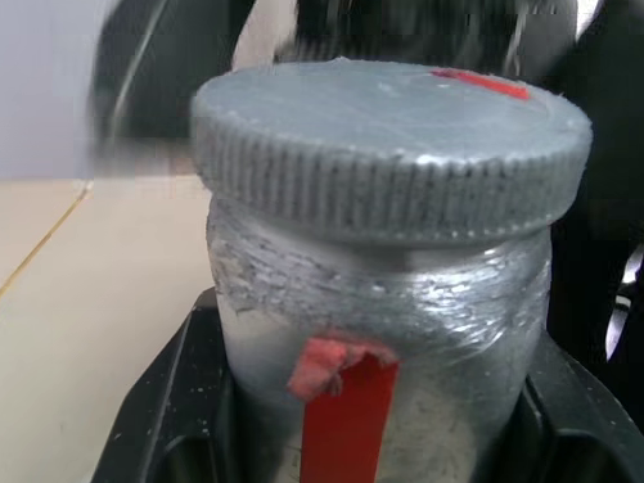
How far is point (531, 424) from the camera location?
0.062m

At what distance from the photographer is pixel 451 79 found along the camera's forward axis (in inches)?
2.76

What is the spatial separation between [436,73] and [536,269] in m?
0.031

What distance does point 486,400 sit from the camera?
0.059 m

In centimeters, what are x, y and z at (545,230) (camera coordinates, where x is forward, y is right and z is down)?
(6.0, 2.6, -0.1)

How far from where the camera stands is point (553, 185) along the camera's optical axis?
0.053 m

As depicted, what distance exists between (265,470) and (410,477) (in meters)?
0.019

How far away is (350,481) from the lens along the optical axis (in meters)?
0.062

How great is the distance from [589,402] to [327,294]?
3.6 centimetres

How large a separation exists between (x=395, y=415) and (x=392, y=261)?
0.060 ft

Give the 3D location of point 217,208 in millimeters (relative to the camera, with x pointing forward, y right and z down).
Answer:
(60, -12, -4)

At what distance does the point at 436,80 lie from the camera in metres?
0.069

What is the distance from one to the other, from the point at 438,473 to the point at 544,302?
25 mm

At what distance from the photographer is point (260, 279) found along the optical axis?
0.056 m

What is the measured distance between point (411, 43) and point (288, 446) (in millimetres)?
75

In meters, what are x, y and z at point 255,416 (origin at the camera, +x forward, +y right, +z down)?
(0.064, -0.009, 0.023)

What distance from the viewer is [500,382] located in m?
0.059

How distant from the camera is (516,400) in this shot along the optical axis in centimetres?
6.4
